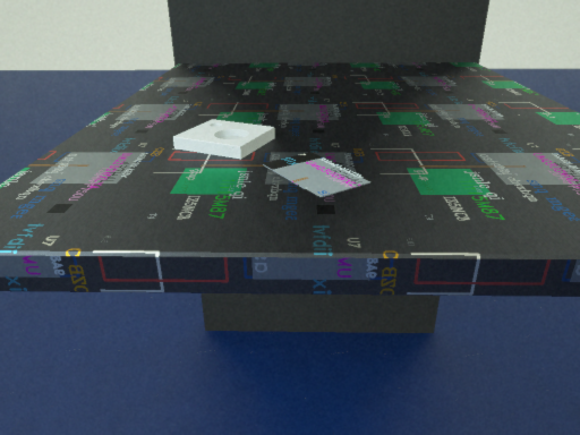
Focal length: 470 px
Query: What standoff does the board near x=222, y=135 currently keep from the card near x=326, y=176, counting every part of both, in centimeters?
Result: 2.5
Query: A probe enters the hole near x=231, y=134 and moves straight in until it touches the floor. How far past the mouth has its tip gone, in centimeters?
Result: 0.7
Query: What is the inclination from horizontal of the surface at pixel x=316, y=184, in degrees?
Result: 0
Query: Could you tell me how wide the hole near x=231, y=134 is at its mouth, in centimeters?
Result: 3.4
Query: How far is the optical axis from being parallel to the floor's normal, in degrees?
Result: 63
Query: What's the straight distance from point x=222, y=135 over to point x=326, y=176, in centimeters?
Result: 13.7
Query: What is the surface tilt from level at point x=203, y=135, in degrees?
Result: 1
